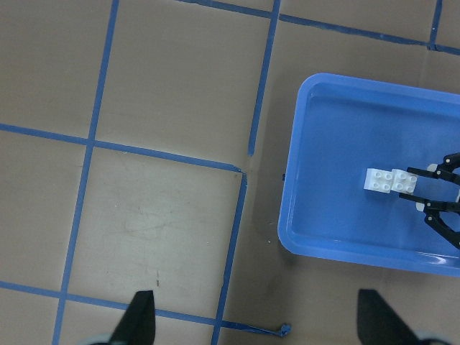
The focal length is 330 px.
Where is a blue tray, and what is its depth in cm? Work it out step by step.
Pixel: (356, 125)
Edges: (367, 263), (394, 84)
Size in pixels = √((394 - 367)² + (263 - 84)²) = 181 px
True size ≈ 26.3 cm
Depth = focal length × true size / size in pixels = 330 × 26.3 / 181 = 48.0 cm
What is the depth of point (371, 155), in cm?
51.3
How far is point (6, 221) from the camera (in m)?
0.508
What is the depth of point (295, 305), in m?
0.517
